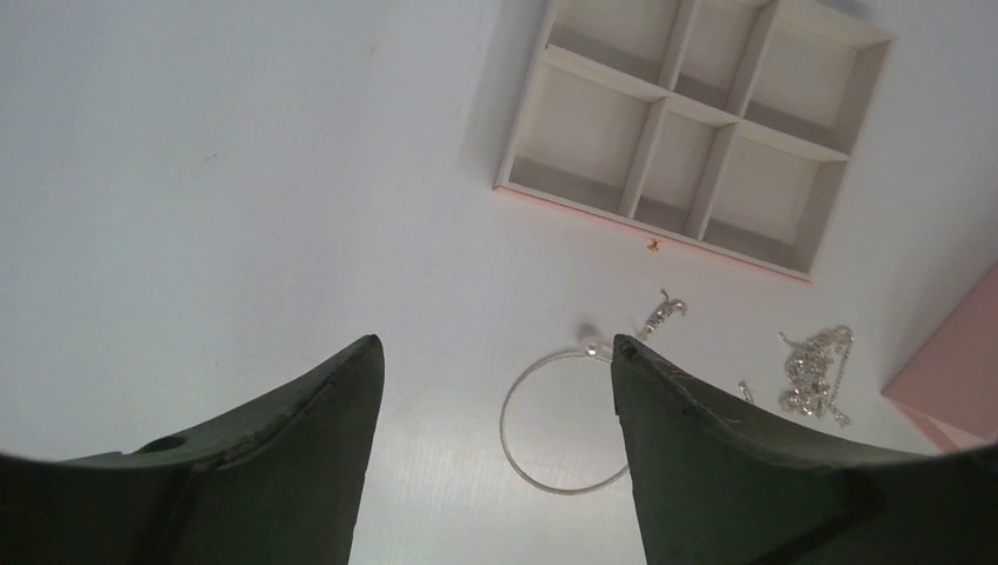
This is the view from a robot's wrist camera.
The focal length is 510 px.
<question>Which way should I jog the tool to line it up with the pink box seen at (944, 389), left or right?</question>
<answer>right</answer>
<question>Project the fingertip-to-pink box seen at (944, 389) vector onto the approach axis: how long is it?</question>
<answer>8.6cm</answer>
